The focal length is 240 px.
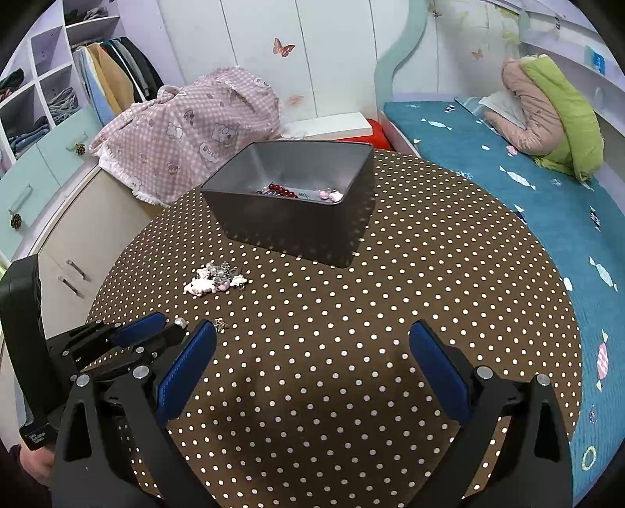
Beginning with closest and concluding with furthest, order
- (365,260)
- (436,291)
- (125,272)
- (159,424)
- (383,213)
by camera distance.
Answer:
(159,424)
(436,291)
(365,260)
(383,213)
(125,272)

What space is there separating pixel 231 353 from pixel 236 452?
0.259 ft

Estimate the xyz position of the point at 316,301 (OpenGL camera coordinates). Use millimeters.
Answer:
(3, -37, -188)

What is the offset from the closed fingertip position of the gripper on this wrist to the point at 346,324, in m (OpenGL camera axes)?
(0.024, -0.014, -0.041)

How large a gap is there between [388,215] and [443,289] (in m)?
0.095

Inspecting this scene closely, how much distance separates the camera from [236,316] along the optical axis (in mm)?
190

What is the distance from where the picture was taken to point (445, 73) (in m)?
1.002

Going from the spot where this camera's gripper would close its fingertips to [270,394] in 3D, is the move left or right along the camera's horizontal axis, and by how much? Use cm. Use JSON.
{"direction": "left", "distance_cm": 3.0}

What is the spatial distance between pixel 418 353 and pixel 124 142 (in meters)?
1.042

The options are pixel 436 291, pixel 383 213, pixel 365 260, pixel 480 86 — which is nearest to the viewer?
pixel 436 291

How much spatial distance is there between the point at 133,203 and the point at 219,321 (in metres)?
1.030

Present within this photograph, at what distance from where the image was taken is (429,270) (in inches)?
7.20

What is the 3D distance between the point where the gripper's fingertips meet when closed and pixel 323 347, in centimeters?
4.5

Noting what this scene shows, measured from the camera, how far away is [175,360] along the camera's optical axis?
73 millimetres

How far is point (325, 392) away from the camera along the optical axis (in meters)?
0.140

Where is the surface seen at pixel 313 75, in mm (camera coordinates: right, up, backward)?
(9, 1030, -1108)

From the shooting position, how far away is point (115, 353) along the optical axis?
0.178 m

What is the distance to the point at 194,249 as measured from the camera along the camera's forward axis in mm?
255

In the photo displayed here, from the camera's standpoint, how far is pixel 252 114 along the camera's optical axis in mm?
962

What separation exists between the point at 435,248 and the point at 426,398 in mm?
128

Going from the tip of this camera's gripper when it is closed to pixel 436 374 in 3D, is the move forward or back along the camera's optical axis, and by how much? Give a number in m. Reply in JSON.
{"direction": "back", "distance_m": 0.051}

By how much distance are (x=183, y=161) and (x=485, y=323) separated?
88.7 centimetres

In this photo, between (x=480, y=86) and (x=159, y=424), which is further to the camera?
(x=480, y=86)

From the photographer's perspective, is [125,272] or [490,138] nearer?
[125,272]

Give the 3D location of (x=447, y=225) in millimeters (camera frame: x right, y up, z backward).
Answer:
(132, 28, -209)

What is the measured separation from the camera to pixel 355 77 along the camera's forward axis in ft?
3.642

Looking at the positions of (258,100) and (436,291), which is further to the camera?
(258,100)
